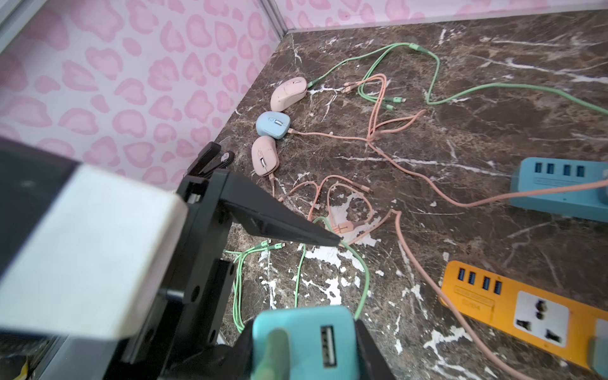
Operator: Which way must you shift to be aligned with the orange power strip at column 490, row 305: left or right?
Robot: Right.
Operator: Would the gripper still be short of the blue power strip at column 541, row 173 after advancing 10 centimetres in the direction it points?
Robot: Yes.
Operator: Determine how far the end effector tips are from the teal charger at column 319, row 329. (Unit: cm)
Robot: 1.6 centimetres.
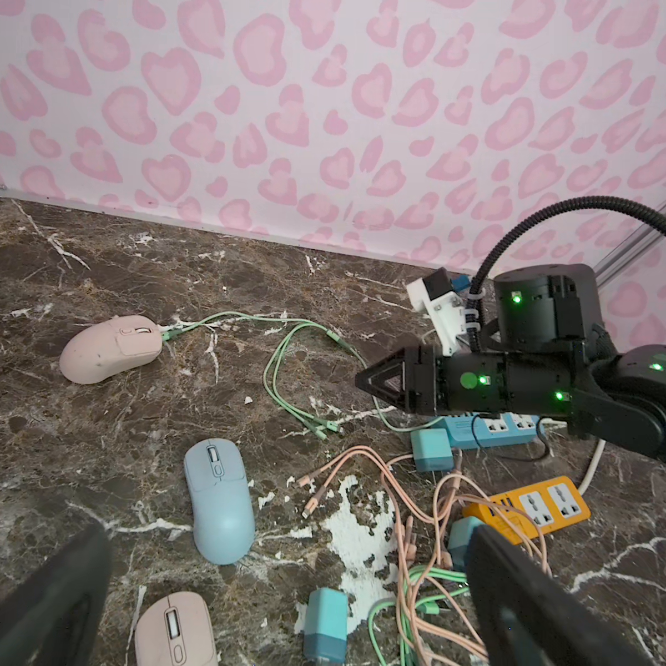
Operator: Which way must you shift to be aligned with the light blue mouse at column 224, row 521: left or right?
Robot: Left.
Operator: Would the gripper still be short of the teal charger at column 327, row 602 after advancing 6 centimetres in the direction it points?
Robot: Yes.
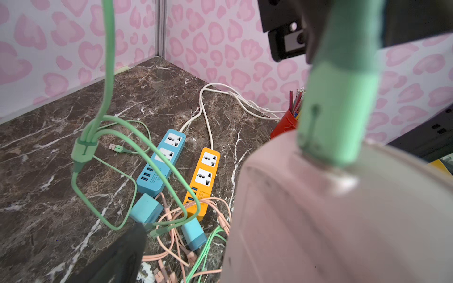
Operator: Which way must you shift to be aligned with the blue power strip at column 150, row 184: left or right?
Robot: Left.
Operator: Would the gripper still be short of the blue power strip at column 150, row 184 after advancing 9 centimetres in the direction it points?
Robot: Yes.
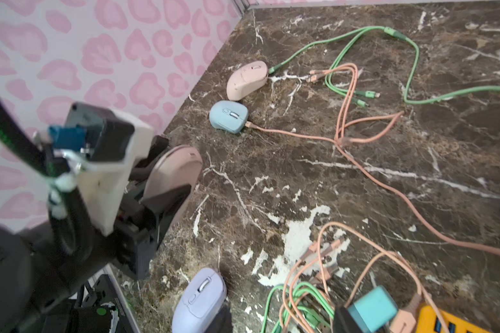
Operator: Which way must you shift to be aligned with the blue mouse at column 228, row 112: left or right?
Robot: Left.
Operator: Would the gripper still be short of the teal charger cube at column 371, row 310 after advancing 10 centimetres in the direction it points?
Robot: No.
